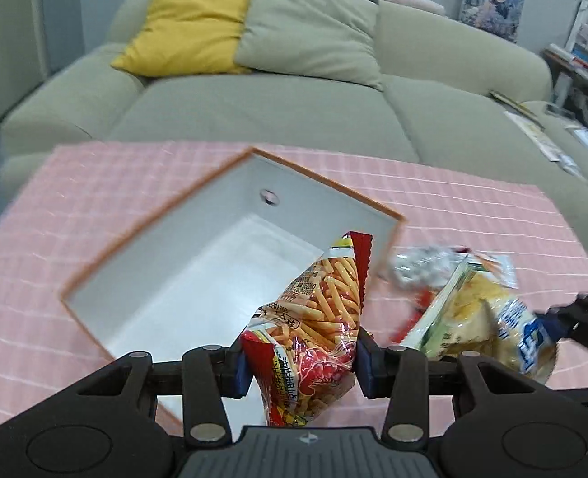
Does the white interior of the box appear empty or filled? The interior of the box appears empty.
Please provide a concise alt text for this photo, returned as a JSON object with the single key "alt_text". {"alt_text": "A black gripper holds a red and gold snack bag over an empty white box on a pink checked cloth, with a sofa behind."}
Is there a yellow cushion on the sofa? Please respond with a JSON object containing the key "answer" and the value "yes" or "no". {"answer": "yes"}
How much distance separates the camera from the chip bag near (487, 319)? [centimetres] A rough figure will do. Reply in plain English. It's 17 centimeters away.
